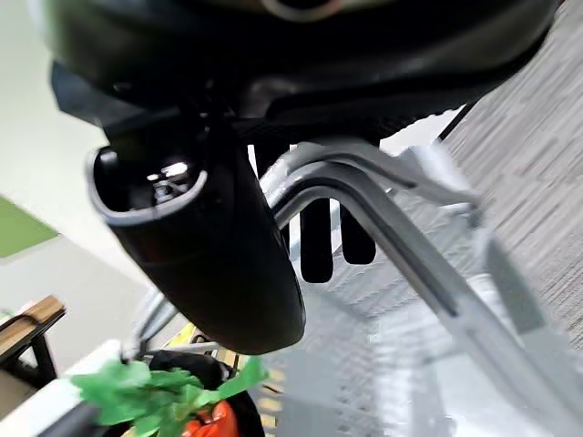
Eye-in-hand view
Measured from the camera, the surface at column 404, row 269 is 3.5 in away.
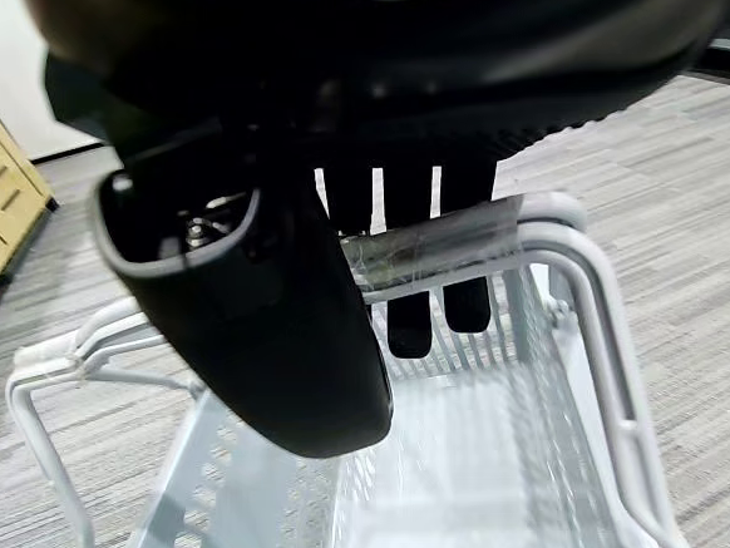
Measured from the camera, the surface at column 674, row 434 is 23.4 in away.
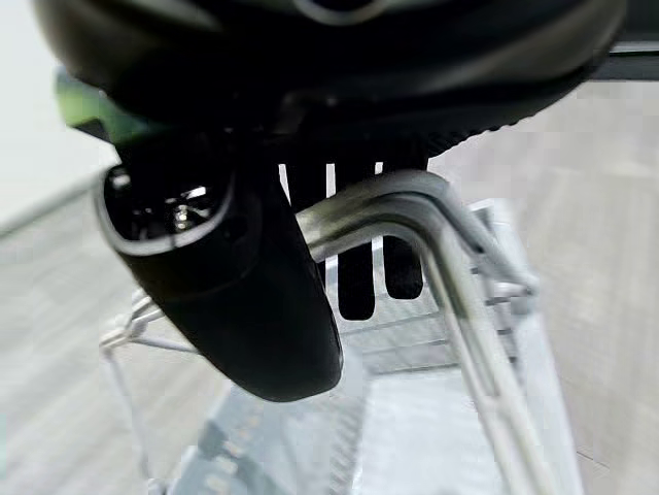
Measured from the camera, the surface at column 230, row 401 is 12.4 in away.
